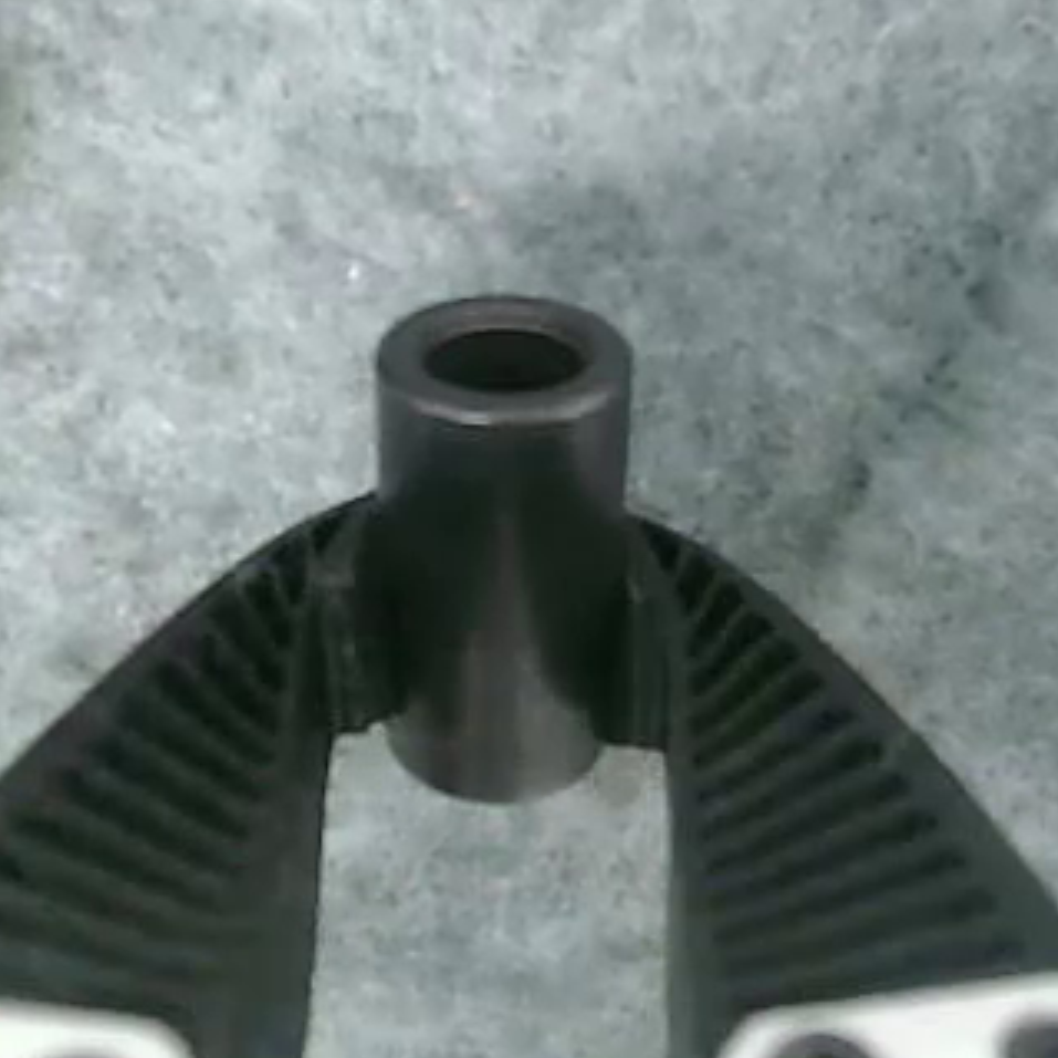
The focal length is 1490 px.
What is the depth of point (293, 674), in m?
0.105
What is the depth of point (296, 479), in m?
0.133
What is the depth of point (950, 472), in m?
0.136
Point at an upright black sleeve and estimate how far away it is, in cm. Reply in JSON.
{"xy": [499, 515], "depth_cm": 10.7}
